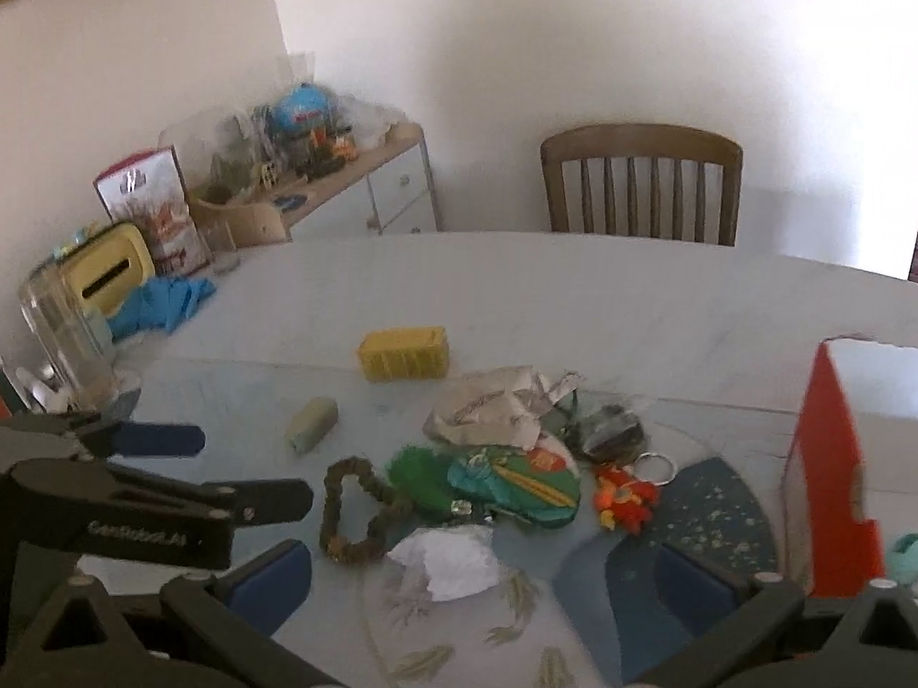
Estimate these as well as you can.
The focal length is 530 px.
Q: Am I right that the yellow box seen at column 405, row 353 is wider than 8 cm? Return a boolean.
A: False
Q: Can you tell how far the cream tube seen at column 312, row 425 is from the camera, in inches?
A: 15.5
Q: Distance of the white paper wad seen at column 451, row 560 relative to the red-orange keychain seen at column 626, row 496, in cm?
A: 10.8
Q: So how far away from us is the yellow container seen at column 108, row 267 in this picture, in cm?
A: 63.1
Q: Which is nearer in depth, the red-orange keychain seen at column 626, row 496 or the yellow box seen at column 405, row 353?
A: red-orange keychain
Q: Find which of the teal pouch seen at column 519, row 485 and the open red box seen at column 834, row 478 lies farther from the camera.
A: teal pouch
